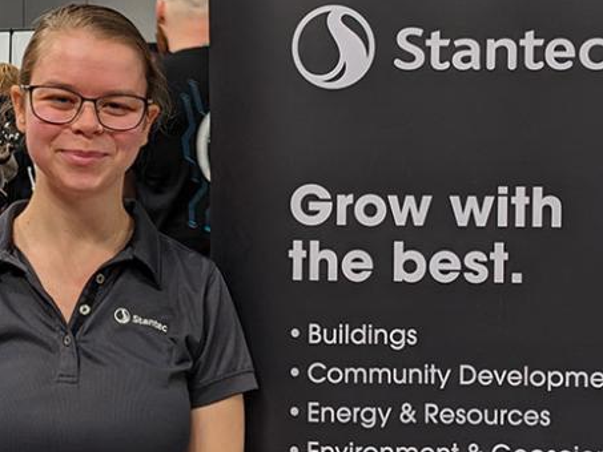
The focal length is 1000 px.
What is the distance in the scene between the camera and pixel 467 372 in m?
1.32

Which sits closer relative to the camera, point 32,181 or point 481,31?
point 481,31

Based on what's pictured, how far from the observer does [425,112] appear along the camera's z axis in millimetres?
1330

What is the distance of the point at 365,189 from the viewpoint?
1.34 meters

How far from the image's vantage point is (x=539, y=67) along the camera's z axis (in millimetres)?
1312

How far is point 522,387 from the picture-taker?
132cm

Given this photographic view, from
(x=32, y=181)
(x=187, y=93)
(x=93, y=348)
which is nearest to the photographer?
(x=93, y=348)

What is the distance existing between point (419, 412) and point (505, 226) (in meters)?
0.27

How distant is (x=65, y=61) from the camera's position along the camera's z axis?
4.06 feet

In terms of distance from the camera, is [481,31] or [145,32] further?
[145,32]

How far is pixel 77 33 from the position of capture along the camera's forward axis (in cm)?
125

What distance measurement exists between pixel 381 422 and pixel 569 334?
27 cm

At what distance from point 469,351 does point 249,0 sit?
1.81 ft

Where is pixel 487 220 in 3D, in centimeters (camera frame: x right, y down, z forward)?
(25, -1, 133)

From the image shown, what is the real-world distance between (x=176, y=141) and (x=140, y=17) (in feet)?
4.50

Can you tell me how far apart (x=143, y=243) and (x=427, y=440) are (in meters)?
0.47

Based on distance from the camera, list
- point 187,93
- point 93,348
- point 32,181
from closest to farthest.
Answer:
point 93,348 → point 187,93 → point 32,181

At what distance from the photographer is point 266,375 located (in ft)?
4.46

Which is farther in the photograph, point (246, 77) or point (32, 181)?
point (32, 181)

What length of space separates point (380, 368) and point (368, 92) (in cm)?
37

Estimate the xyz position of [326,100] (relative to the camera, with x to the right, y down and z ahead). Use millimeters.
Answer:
(33, -166, 1339)

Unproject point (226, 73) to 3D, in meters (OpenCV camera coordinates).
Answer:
(-0.10, -0.21, 1.36)

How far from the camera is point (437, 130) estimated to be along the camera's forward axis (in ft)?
4.35
